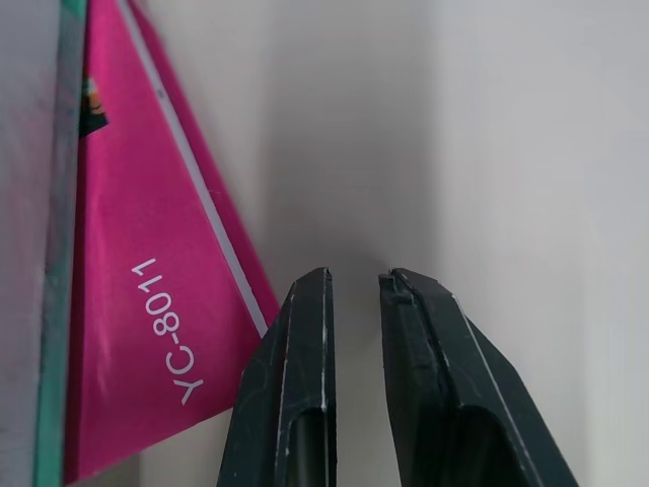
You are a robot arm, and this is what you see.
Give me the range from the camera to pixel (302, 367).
0.061 m
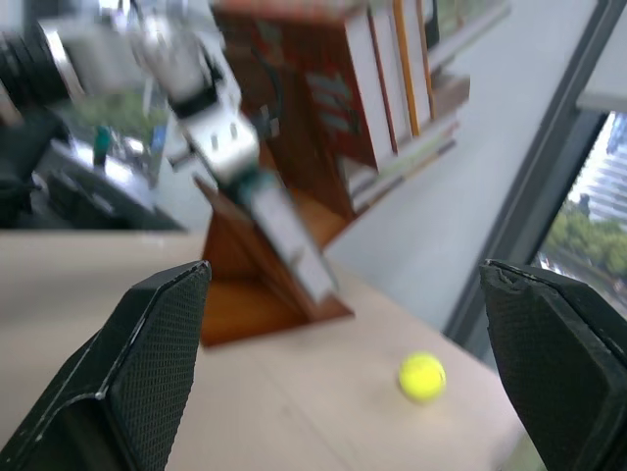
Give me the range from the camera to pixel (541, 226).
0.827 m
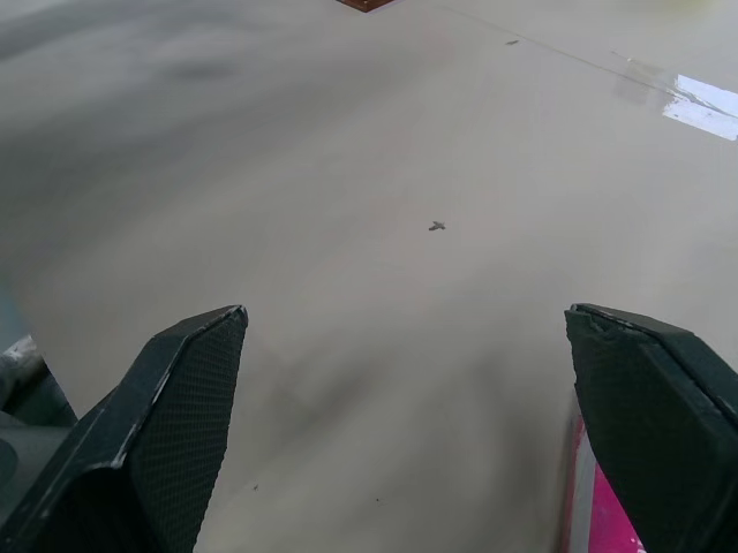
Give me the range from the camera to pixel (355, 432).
0.148 m
